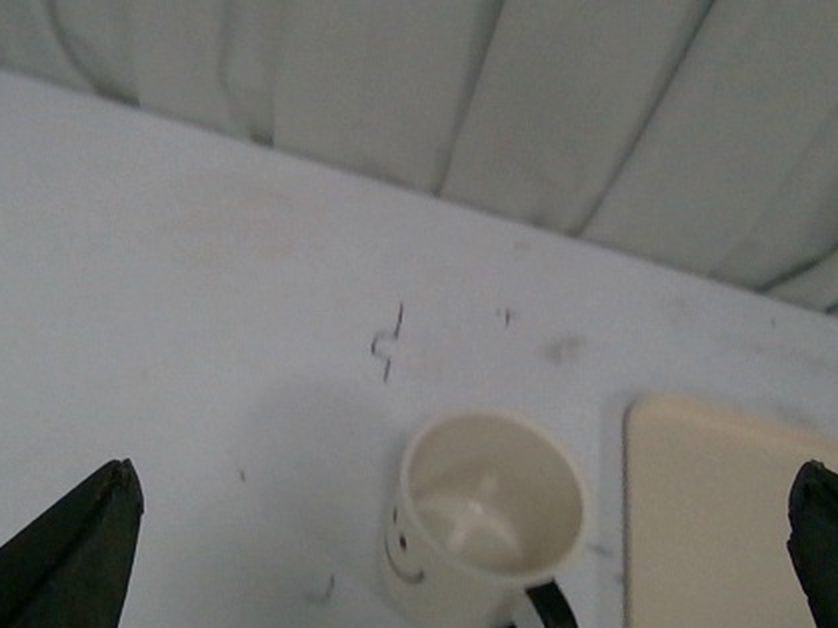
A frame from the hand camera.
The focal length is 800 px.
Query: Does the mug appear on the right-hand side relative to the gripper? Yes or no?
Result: yes
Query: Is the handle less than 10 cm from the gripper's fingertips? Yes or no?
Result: no
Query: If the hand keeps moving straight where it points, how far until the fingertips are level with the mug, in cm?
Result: about 25.8 cm
